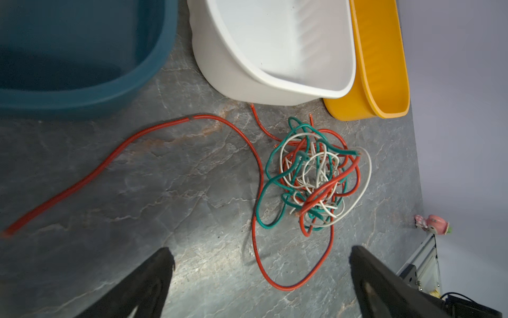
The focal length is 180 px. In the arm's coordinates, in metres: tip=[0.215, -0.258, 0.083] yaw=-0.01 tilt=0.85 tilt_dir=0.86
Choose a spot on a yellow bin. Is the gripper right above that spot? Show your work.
Yellow bin: pixel (381, 88)
Where the gripper would land: (206, 232)
Error right in the picture: about 0.294 m
Error up in the picture: about 0.190 m
Picture right, in the arm's axes = (cos(yaw), sin(yaw)) = (cos(-0.01), sin(-0.01)) = (1.000, -0.010)
Picture up, in the arm's axes = (-sin(yaw), cos(yaw)) = (0.010, 1.000)
Move = error right * picture right + error up * picture up = 0.294 * (1.000, -0.010) + 0.190 * (0.010, 1.000) = (0.296, 0.187) m
New position = tip + move = (0.215, -0.258) + (0.296, 0.187) = (0.511, -0.071) m
Length of the move = sqrt(0.296^2 + 0.187^2) = 0.350 m
Lined up (within 0.02 m)? 0.350 >= 0.02, so no
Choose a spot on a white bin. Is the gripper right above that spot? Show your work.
White bin: pixel (274, 50)
Where the gripper would land: (206, 232)
Error right in the picture: about 0.072 m
Error up in the picture: about 0.182 m
Picture right, in the arm's axes = (cos(yaw), sin(yaw)) = (cos(-0.01), sin(-0.01)) = (1.000, -0.010)
Picture up, in the arm's axes = (-sin(yaw), cos(yaw)) = (0.010, 1.000)
Move = error right * picture right + error up * picture up = 0.072 * (1.000, -0.010) + 0.182 * (0.010, 1.000) = (0.074, 0.181) m
New position = tip + move = (0.215, -0.258) + (0.074, 0.181) = (0.289, -0.077) m
Length of the move = sqrt(0.074^2 + 0.181^2) = 0.196 m
Lined up (within 0.02 m)? 0.196 >= 0.02, so no
